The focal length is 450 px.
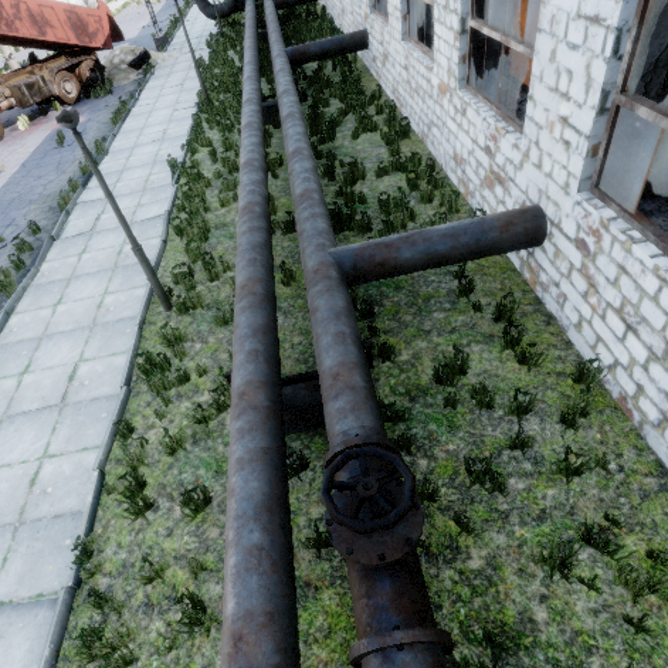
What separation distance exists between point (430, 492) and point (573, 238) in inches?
144

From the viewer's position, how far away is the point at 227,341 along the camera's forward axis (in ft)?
24.7

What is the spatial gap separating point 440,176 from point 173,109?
12913mm

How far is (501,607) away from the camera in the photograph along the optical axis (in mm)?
4018

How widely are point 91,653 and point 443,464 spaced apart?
4.19 metres

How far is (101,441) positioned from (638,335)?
6.88 metres

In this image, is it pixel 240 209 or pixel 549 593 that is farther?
pixel 240 209

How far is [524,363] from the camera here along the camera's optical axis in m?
6.13

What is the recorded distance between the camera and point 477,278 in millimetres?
7725

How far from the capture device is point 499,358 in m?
6.34

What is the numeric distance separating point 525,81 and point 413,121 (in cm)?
289

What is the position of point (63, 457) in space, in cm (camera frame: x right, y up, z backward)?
(-385, -177, -617)

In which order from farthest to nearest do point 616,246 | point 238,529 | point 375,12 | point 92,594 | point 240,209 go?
point 375,12
point 240,209
point 616,246
point 92,594
point 238,529

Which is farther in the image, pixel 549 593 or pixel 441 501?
pixel 441 501

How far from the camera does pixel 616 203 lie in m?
5.29

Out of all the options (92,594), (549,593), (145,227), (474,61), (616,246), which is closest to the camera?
(549,593)

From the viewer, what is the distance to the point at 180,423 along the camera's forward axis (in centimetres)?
632

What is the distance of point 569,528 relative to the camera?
4478 millimetres

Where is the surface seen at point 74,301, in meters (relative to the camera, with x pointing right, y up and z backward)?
(-5.32, 0.62, -9.24)

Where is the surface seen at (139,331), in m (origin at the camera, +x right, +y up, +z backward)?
(-3.45, 0.01, -7.97)

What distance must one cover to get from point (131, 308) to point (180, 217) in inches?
109

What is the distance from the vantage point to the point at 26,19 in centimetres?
1978

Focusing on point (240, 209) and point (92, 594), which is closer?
point (92, 594)
